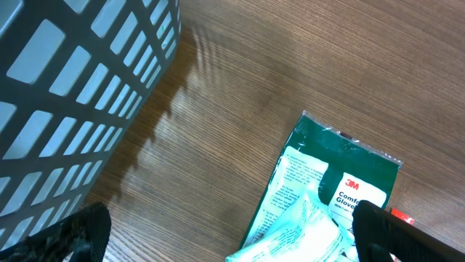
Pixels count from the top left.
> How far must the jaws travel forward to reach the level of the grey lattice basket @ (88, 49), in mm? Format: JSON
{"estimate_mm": 55}
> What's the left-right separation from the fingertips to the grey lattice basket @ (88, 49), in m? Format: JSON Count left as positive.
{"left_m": 0.074}
